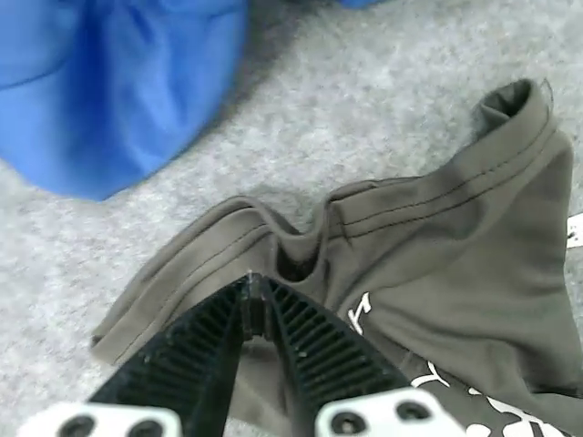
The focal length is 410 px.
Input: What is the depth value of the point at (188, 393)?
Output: 8.2 cm.
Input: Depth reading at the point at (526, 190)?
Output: Depth: 17.0 cm.
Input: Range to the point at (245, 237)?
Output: Approximately 17.8 cm.
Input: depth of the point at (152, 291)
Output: I'd estimate 18.5 cm.
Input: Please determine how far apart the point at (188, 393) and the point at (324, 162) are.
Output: Somewhere around 11.6 cm.
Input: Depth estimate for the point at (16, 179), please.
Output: The point at (16, 179) sits about 17.7 cm away.
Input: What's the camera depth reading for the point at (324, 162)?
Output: I'd estimate 17.6 cm.
